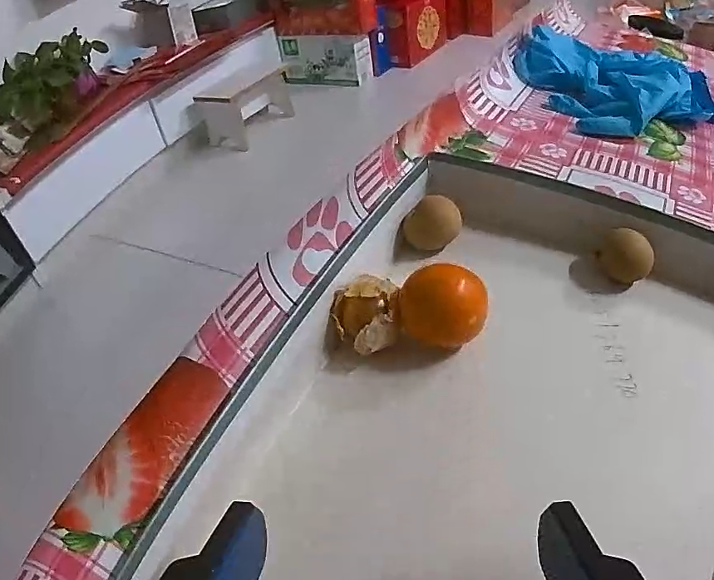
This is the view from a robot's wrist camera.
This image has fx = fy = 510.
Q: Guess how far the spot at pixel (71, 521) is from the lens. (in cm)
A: about 14.4 cm
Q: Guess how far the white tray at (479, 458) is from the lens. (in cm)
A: about 17.1 cm
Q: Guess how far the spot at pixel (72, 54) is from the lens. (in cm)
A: about 122.8 cm
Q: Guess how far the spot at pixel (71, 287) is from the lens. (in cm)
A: about 119.6 cm
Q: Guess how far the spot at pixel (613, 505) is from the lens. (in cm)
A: about 15.0 cm
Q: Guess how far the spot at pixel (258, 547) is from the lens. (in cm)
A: about 10.6 cm
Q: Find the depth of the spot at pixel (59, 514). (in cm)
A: about 14.1 cm
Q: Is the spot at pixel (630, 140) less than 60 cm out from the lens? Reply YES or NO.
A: YES
